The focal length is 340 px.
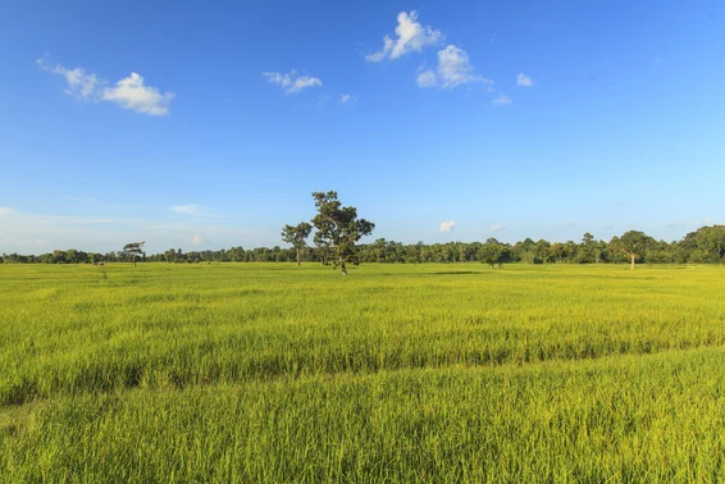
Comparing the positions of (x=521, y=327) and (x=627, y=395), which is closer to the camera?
(x=627, y=395)

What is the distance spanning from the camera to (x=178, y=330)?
814 cm

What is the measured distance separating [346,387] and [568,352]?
5307mm

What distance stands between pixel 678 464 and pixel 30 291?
26607 millimetres

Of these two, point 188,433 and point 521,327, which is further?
point 521,327

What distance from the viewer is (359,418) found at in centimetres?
368

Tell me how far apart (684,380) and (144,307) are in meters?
14.2

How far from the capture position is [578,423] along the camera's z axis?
142 inches

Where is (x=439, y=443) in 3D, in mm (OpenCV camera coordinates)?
(723, 1887, 3155)

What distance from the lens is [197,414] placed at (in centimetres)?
391

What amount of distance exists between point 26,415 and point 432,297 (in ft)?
43.7

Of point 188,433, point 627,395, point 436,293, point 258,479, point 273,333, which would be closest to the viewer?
point 258,479

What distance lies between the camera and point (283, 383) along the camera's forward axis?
518cm

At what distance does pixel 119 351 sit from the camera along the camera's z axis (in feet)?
20.9

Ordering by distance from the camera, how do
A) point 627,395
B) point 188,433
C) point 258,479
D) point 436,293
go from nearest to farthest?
1. point 258,479
2. point 188,433
3. point 627,395
4. point 436,293

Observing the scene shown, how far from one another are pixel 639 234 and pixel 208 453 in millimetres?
80872

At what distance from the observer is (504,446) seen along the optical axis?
121 inches

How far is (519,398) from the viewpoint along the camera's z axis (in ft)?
14.0

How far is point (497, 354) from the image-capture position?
695cm

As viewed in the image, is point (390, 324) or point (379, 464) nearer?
point (379, 464)

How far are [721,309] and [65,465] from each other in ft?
58.6

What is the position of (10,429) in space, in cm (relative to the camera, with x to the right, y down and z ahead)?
(-397, 213, 383)

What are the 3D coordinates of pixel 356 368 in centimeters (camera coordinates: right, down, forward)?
(-10, 237, 633)
